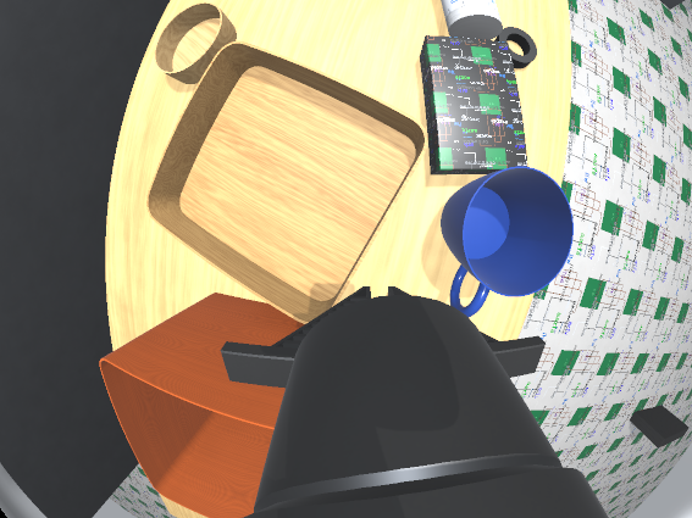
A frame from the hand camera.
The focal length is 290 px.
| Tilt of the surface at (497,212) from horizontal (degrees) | 0 |
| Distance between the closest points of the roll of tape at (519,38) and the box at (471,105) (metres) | 0.011 |
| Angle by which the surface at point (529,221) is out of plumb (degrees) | 5 |
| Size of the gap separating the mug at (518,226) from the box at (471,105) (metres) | 0.007 |
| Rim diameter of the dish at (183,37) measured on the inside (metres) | 0.103 |
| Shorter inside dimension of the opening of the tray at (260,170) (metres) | 0.205 |
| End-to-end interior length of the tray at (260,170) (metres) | 0.232 |
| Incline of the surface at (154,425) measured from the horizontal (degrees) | 90 |
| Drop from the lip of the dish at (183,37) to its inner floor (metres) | 0.039 |
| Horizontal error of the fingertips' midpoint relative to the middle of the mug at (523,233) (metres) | 0.110 |
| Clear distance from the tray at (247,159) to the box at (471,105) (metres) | 0.012 |
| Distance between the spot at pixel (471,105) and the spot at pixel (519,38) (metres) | 0.150 |
